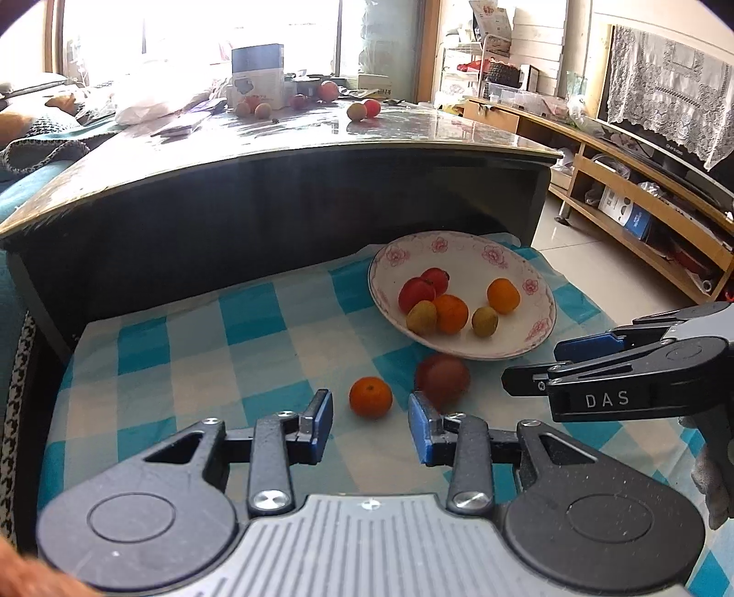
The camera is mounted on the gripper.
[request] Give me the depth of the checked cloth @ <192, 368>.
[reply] around 26.0 cm
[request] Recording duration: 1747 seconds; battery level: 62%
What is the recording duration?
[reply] The recording duration is 1747 seconds.
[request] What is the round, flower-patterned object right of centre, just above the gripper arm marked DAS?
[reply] A plate of fruit
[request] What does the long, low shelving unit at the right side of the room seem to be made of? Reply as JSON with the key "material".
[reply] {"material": "wood"}
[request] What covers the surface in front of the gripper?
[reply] A blue and white checked cloth
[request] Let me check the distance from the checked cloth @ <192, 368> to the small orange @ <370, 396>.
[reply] around 15.3 cm
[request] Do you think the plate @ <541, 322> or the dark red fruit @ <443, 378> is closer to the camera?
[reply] the dark red fruit
